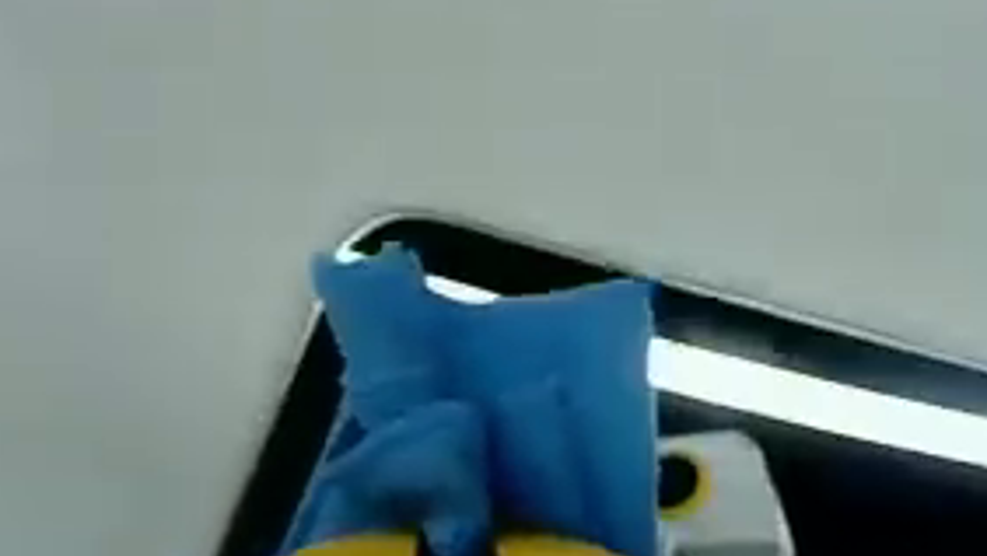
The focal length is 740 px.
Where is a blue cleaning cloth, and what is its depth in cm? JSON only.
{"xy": [495, 414], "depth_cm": 11.1}
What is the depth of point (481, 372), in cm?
11.6
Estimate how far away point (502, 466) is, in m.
0.107
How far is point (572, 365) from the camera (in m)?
0.115
